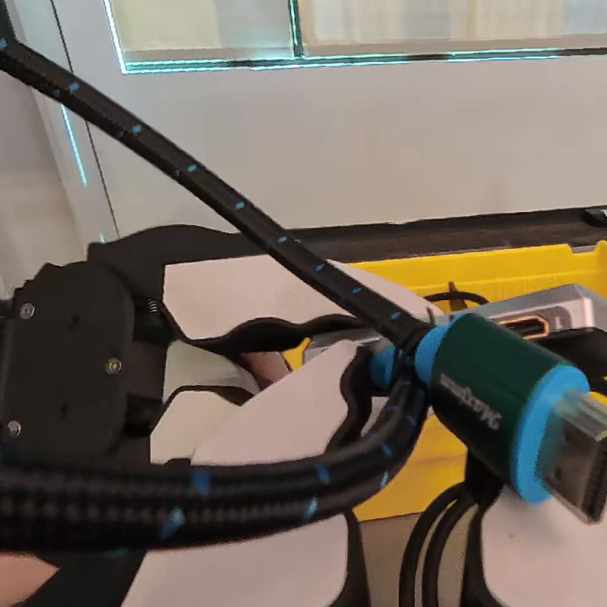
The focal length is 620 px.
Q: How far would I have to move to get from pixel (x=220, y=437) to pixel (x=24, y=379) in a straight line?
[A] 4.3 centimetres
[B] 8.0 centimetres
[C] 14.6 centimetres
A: C
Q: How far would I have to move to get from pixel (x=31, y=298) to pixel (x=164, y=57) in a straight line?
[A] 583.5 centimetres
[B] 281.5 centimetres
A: B
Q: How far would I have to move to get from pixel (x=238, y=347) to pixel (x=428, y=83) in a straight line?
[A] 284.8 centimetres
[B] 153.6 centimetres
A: A
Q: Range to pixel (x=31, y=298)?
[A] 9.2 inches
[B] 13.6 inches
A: A
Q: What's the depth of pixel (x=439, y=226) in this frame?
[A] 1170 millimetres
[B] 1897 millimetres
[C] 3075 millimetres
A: C
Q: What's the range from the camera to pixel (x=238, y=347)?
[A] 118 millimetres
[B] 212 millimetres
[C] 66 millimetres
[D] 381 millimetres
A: B
